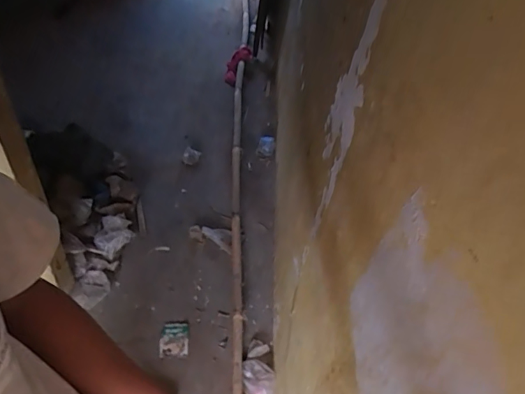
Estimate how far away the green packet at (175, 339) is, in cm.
157.4
